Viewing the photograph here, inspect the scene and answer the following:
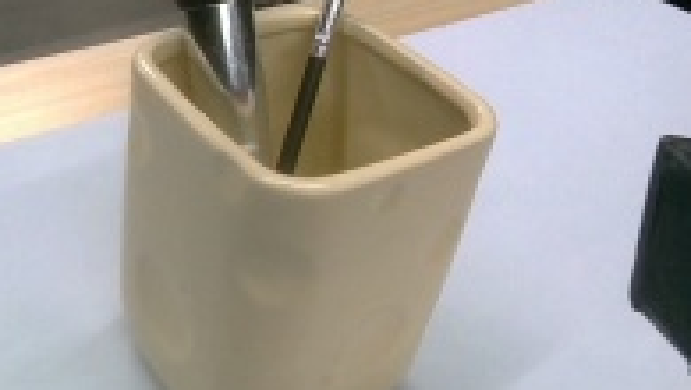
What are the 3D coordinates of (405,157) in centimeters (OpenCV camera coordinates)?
(1.3, -0.9, 18.8)

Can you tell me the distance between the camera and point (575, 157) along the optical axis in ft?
1.368

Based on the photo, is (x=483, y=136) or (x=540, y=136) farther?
(x=540, y=136)

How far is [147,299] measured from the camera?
0.761ft

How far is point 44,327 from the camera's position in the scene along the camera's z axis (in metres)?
0.257

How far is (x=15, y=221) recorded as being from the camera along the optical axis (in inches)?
11.55

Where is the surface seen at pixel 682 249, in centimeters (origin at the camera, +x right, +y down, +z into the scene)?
(3.7, 0.6, 9.6)

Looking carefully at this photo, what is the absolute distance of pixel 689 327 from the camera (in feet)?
0.314

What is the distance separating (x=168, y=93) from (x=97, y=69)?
0.872ft

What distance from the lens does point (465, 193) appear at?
214 mm

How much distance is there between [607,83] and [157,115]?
36.6cm

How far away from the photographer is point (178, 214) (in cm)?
19.8

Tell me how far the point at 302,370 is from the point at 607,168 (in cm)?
25.4

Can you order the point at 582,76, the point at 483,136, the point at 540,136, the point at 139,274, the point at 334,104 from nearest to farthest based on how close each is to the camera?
the point at 483,136
the point at 139,274
the point at 334,104
the point at 540,136
the point at 582,76

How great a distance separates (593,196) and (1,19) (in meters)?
1.487

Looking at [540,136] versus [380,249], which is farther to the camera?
[540,136]

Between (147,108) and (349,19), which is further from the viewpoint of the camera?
(349,19)

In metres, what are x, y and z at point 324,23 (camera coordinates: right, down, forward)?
(-0.007, -0.054, 0.241)

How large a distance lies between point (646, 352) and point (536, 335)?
0.133 feet

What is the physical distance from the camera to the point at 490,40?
51.0 cm

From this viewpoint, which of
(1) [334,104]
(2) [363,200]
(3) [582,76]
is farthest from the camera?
(3) [582,76]

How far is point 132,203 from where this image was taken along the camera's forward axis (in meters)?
0.221

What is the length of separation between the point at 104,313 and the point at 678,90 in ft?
1.255
